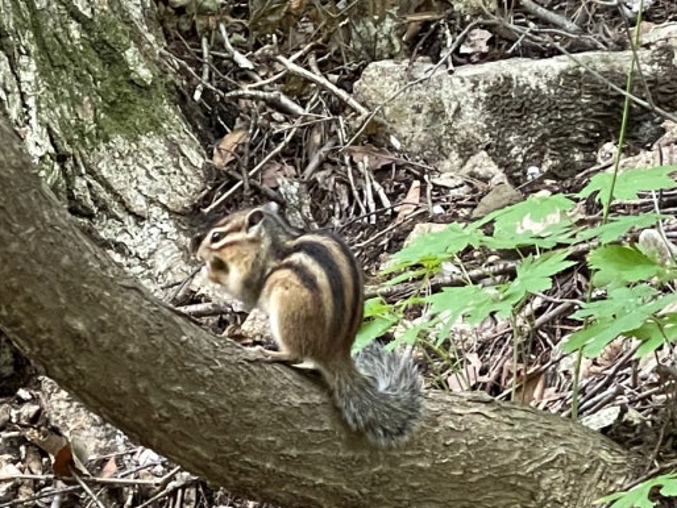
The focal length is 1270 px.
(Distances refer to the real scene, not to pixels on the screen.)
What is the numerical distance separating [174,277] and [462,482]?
1891mm

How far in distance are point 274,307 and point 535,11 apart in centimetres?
301

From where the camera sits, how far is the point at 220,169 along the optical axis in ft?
16.1

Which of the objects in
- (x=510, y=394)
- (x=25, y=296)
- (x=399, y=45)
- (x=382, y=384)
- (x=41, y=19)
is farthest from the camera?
(x=399, y=45)

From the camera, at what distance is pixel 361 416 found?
2.71 metres

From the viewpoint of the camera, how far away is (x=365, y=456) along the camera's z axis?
2742mm

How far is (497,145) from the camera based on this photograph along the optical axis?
5023 mm

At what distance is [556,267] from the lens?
2746 millimetres

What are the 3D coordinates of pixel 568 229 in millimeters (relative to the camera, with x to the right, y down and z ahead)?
(622, -66, 3427)

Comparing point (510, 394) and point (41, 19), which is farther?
point (41, 19)

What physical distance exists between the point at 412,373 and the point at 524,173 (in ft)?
7.07

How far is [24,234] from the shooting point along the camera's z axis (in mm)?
2204

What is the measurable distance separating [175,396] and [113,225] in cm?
216

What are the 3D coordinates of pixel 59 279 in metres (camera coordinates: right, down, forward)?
(-0.50, 0.05, 2.27)

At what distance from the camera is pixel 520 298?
272cm

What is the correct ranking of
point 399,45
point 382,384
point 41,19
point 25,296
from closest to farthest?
point 25,296 < point 382,384 < point 41,19 < point 399,45

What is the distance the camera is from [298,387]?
2707 millimetres

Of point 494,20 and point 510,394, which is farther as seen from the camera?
point 494,20

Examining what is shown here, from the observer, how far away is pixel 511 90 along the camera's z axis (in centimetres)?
501

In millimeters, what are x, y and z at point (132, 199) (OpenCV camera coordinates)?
(-749, -199, 4605)

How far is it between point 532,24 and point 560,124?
0.77 m

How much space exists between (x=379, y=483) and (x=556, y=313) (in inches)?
51.9

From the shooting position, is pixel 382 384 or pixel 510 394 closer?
pixel 382 384
